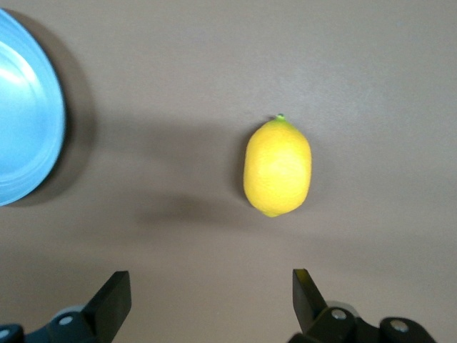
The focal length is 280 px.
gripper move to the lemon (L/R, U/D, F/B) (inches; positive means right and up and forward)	[+2.0, +1.8, +2.7]
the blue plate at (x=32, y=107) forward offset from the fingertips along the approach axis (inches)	4.8
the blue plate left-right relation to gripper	left
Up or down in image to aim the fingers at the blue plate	up
